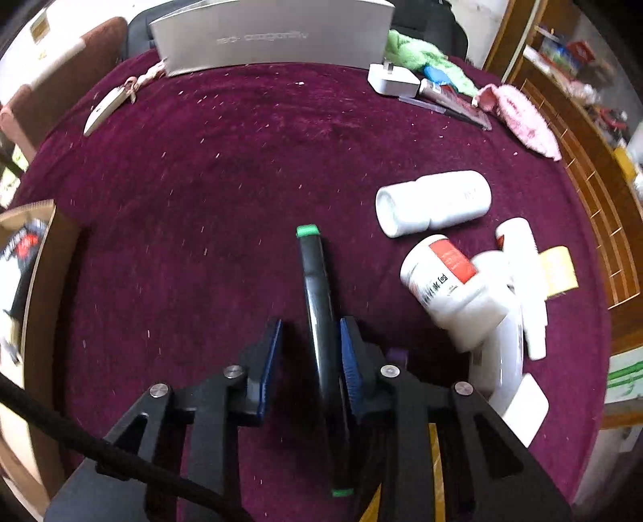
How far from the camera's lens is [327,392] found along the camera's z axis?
0.102 m

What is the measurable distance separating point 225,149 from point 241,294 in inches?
4.61

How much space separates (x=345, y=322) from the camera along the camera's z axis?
114 millimetres

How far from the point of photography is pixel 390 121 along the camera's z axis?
19.2cm

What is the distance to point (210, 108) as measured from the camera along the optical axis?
0.194 meters

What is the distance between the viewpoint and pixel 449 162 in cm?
17.7

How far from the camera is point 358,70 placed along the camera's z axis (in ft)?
0.741

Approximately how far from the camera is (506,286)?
0.106 m

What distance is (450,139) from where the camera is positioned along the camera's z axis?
190mm

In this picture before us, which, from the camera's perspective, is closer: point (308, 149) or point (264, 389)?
point (264, 389)

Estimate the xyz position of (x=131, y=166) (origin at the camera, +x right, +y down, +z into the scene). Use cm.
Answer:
(-16.0, -8.8, 16.7)

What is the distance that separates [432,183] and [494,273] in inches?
2.51

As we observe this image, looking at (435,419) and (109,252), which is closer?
(435,419)

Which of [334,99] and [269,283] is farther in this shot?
[334,99]

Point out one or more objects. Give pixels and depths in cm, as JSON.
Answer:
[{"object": "green-capped marker", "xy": [316, 289], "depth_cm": 12.1}]

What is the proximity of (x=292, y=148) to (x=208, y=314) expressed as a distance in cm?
13.1

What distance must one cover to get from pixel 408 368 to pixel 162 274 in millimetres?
154

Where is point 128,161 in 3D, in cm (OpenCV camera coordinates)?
(-16.8, -9.6, 17.0)
